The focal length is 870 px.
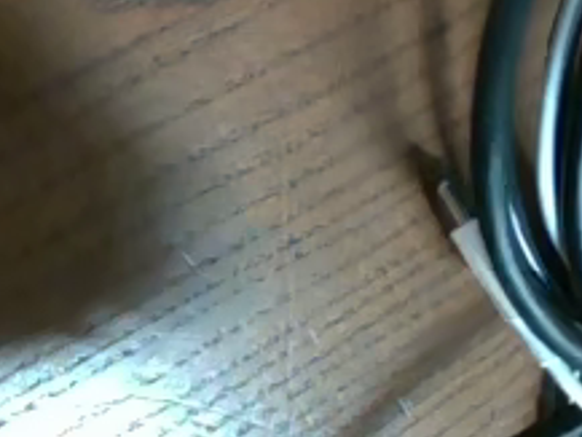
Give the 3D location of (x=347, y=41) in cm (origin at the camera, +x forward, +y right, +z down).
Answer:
(12.1, 0.8, -2.4)

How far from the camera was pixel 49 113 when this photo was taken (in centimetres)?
10.4

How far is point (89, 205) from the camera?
10.9 centimetres

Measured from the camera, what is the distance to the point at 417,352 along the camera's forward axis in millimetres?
142

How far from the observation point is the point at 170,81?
0.110 metres

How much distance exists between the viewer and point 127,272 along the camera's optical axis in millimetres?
113

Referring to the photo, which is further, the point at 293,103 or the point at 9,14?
the point at 293,103

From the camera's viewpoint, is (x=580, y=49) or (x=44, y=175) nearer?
(x=44, y=175)

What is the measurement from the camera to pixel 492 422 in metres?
0.155

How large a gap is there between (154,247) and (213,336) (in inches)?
0.64

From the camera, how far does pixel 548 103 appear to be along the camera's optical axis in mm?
131

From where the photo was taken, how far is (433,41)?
0.128m

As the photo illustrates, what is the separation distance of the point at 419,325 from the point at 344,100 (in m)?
0.041

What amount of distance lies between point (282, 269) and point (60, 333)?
0.032 metres

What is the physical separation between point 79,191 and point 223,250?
0.071 ft

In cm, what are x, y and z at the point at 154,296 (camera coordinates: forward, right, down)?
(11.6, -1.8, 1.0)

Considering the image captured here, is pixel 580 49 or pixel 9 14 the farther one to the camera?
pixel 580 49

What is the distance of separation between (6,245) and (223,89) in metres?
0.033

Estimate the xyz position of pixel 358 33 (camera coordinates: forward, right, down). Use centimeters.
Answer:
(12.1, 0.9, -2.6)

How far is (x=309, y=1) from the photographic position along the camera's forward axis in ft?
0.382
